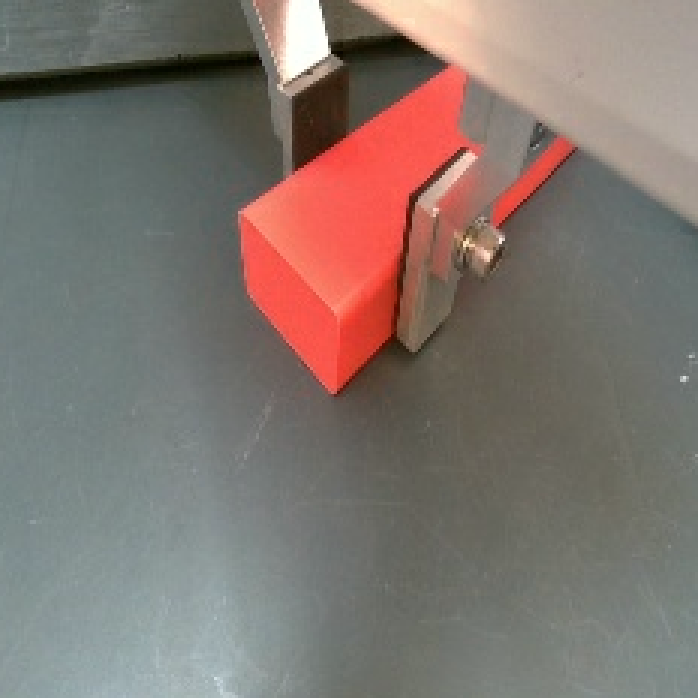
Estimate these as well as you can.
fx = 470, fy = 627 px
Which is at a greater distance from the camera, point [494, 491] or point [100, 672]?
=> Point [494, 491] sits farther back.
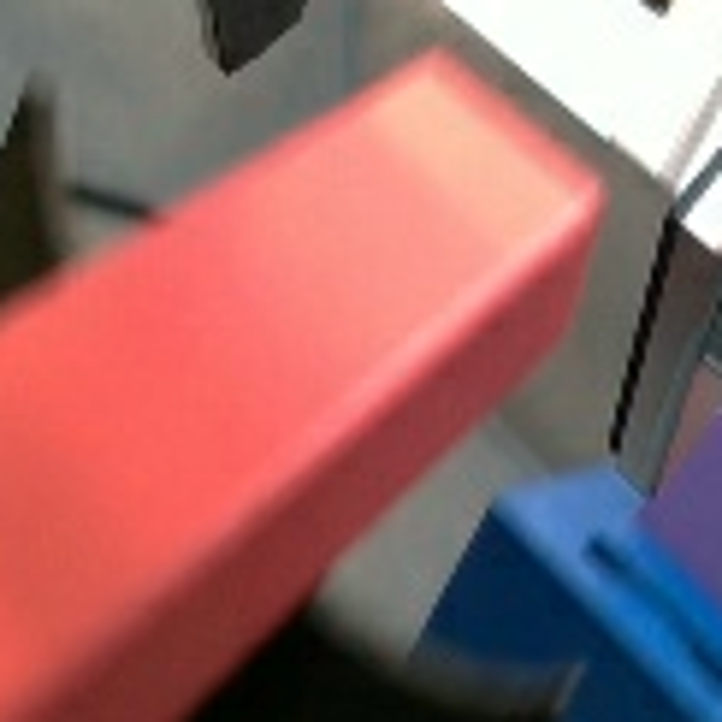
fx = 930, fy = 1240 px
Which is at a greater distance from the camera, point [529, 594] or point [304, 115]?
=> Point [304, 115] sits farther back.
